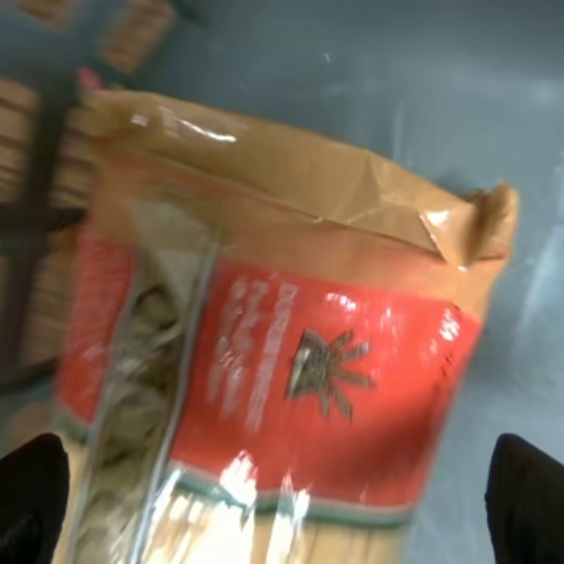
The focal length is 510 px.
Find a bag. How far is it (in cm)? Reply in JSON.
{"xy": [287, 268], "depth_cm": 9.2}
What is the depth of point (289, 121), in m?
0.12
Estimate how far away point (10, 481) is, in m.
0.08
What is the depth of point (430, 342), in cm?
9.5
